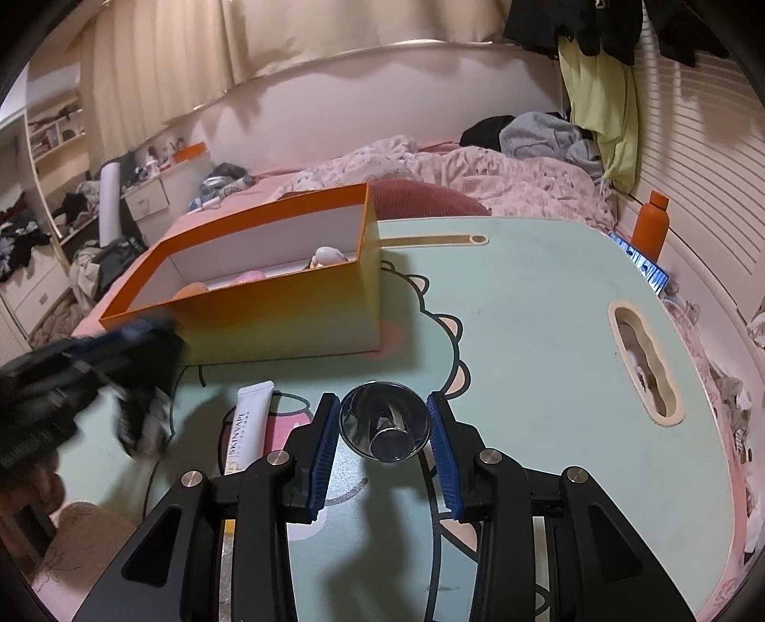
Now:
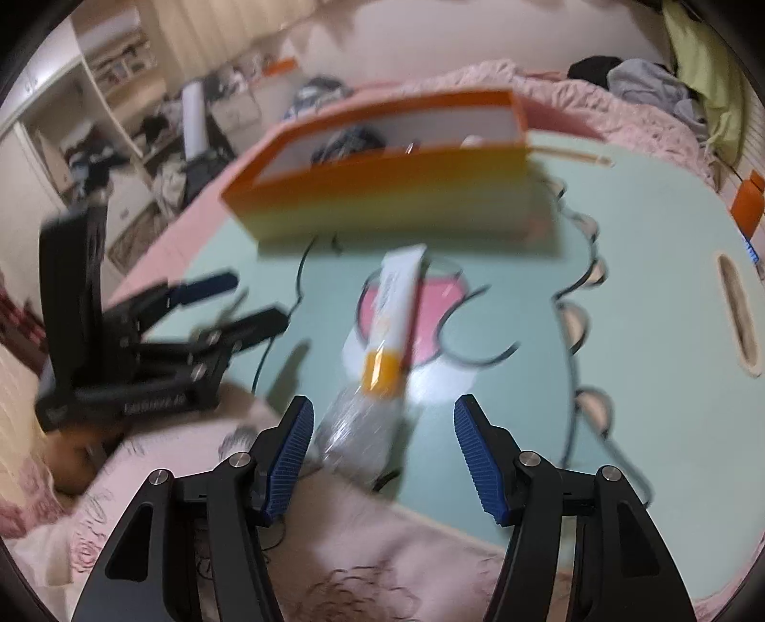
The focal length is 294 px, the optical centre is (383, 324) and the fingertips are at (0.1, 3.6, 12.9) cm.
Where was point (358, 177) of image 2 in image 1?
[214, 309]
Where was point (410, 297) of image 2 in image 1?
[258, 439]
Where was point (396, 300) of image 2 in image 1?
[245, 442]
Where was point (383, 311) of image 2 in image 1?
[233, 455]
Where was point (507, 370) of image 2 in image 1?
[358, 506]
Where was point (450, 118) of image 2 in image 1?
[308, 225]
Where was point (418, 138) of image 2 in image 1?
[277, 252]
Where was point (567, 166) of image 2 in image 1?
[435, 255]
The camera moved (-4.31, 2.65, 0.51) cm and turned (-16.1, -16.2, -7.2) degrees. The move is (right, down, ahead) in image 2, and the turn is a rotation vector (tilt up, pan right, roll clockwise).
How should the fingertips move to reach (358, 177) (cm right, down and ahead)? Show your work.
In image 1: (214, 309)
Lens distortion: too large to triangulate
Depth ~ 16.3 cm
Right of the camera ~ -1.5 cm
Down from the camera ~ -8.9 cm
Offset = (right, down, depth) - fingertips = (-1.5, -8.9, 16.3) - (0.1, 3.6, 12.9) = (-1.6, -12.5, 3.4) cm
Between the fingers? no
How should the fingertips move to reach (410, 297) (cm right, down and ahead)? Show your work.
In image 1: (258, 439)
Lens distortion: too large to triangulate
Depth ~ 16.0 cm
Right of the camera = (x - centre x) * depth / focal length = (410 - 383) * 16.0 / 294 = 1.5 cm
Down from the camera = (y - centre y) * depth / focal length = (297 - 324) * 16.0 / 294 = -1.5 cm
Offset = (right, down, depth) - fingertips = (1.5, -1.5, 16.0) - (0.1, 3.6, 12.9) = (1.4, -5.1, 3.1) cm
Between the fingers? no
